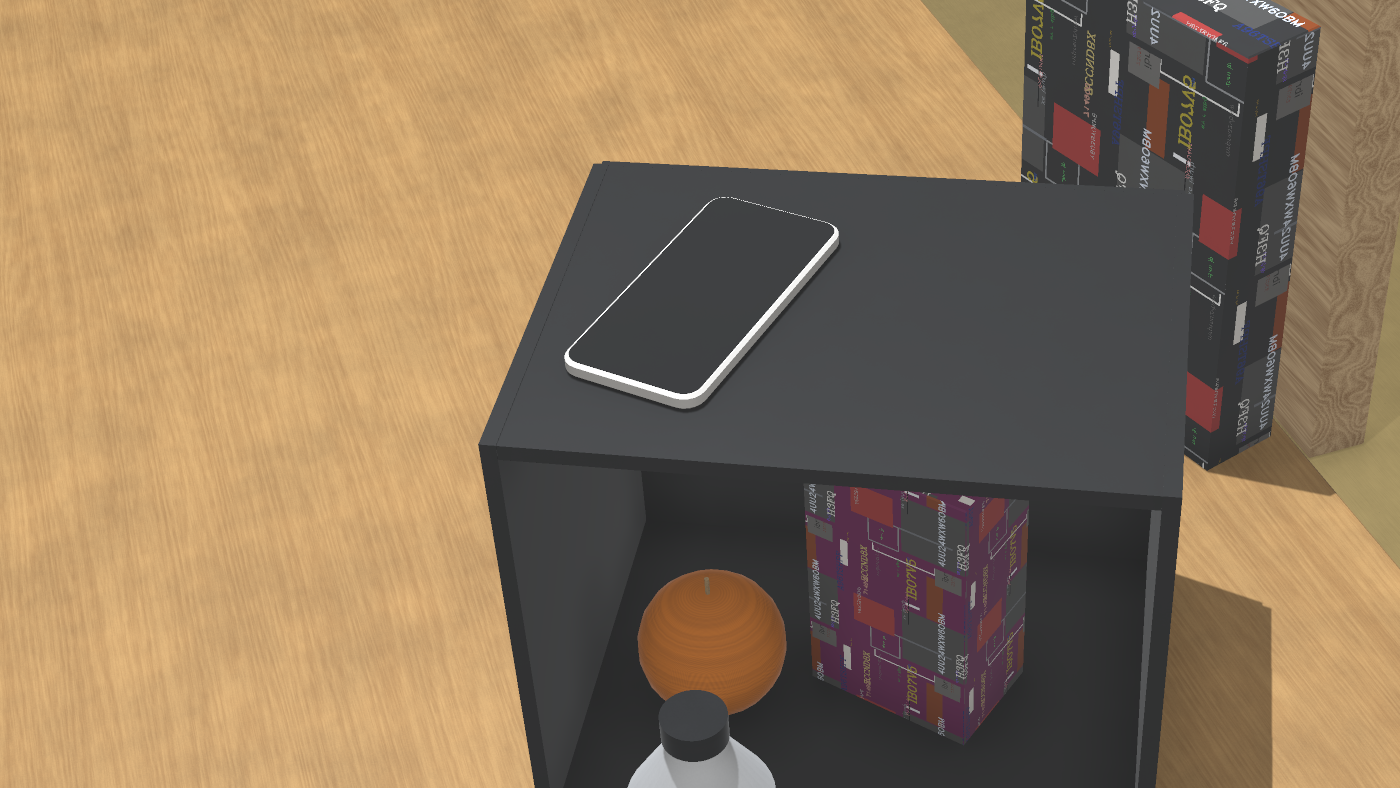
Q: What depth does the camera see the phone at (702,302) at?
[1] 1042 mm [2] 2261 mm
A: [1]
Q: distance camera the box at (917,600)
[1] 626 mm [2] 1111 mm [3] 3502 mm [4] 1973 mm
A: [2]
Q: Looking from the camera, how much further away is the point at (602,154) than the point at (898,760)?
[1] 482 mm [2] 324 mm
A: [1]
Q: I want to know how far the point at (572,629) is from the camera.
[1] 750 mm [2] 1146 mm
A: [2]
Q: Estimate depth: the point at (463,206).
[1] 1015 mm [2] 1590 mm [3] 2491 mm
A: [2]
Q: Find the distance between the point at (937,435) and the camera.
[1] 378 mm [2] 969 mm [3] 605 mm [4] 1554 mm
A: [2]
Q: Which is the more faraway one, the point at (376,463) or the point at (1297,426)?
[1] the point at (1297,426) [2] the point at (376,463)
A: [1]
